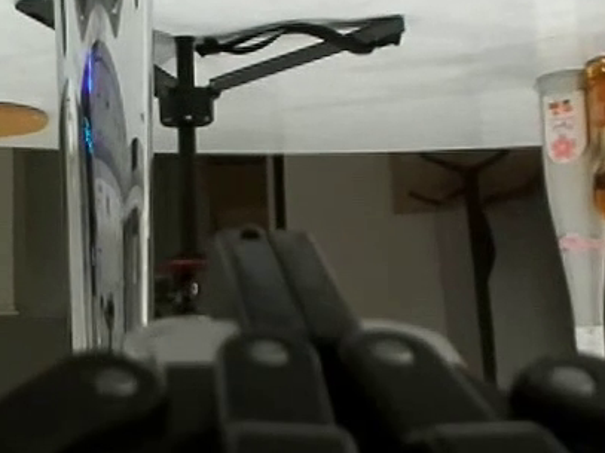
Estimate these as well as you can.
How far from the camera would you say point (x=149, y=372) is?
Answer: Around 12.2 centimetres
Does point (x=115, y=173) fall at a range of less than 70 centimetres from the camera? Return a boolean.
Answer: True
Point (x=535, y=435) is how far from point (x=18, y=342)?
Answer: Around 738.2 centimetres
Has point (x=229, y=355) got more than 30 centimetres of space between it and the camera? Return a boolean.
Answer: False
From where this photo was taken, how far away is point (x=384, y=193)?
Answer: Around 575.3 centimetres
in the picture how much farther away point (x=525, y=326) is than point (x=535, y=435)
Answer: Around 519.1 centimetres
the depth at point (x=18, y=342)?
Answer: Around 719.7 centimetres
